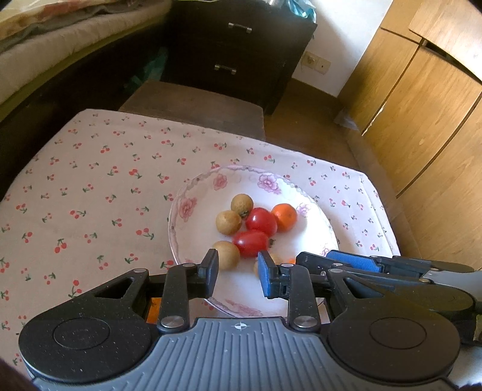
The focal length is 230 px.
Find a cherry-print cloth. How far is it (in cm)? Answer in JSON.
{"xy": [84, 215], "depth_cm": 19.8}
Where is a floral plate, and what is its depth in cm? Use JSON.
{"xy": [208, 194], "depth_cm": 25.0}
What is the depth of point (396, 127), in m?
0.760
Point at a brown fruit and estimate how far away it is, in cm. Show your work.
Location: (228, 220)
Endpoints: (215, 222), (242, 222)
Size in pixels = 242 - 215 = 27 px
Actual size ≈ 2.7 cm
Depth = focal length · actual size / size in pixels = 230 · 2.7 / 27 = 23.0 cm
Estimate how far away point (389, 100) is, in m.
0.798
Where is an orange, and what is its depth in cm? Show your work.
Location: (285, 215)
Endpoints: (281, 203), (289, 229)
Size in pixels = √((289 - 281)² + (229 - 203)²) = 27 px
Actual size ≈ 3.2 cm
Depth = focal length · actual size / size in pixels = 230 · 3.2 / 27 = 27.3 cm
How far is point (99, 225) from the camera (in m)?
0.199
